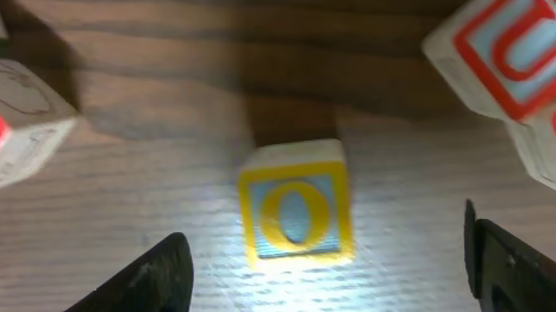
the pale block at (11, 119) fingertip range: 9.2 centimeters
